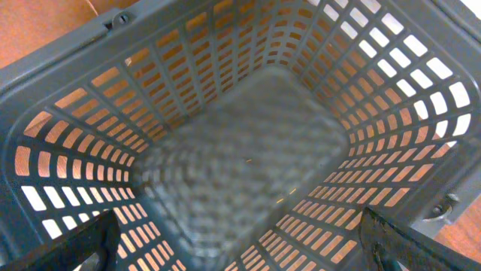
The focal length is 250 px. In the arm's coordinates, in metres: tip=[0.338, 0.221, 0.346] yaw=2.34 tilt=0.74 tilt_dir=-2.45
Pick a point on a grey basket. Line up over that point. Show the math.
Grey basket: pixel (336, 130)
Going straight down, the gripper lands at: (225, 209)
Offset right in the picture ≈ 0.201 m
Offset up in the picture ≈ 0.144 m
Picture right, in the arm's axes = (cos(yaw), sin(yaw)) = (cos(2.34), sin(2.34)) = (-0.696, 0.718)
Picture up, in the arm's axes = (-sin(yaw), cos(yaw)) = (-0.718, -0.696)
Move = offset right × picture right + offset up × picture up = 0.201 × (-0.696, 0.718) + 0.144 × (-0.718, -0.696) = (-0.243, 0.044) m
Goal = tip + move = (0.338, 0.221) + (-0.243, 0.044) = (0.095, 0.265) m
Distance to move = √((-0.243)² + 0.044²) = 0.247 m
Lined up before moving (within 0.02 m)? 0.247 ≥ 0.02, so no
